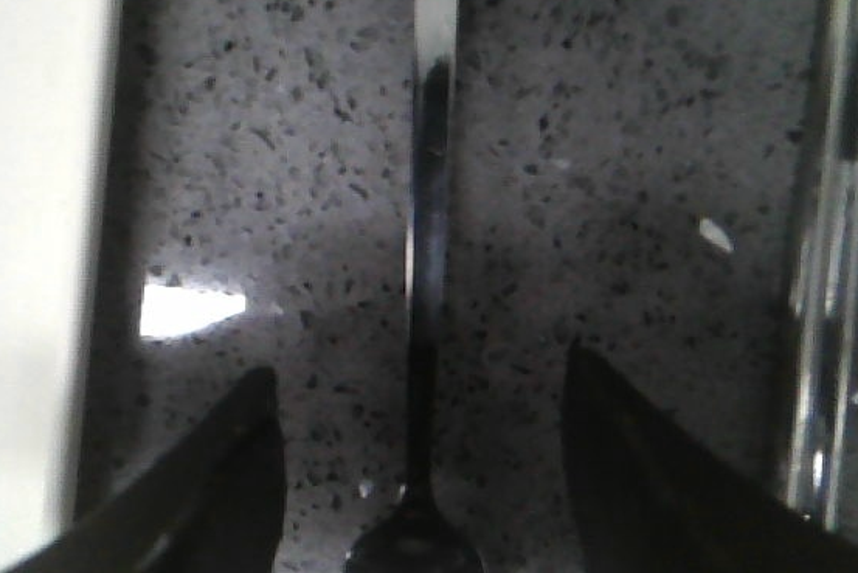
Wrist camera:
sideways + vertical offset from gripper axis to the spoon at (411,558)
No need to be exact. Answer: 3 mm to the left and 32 mm down should do it.
What's the camera's distance to the spoon at (411,558)? No need to be exact. Answer: Maybe 133 mm.
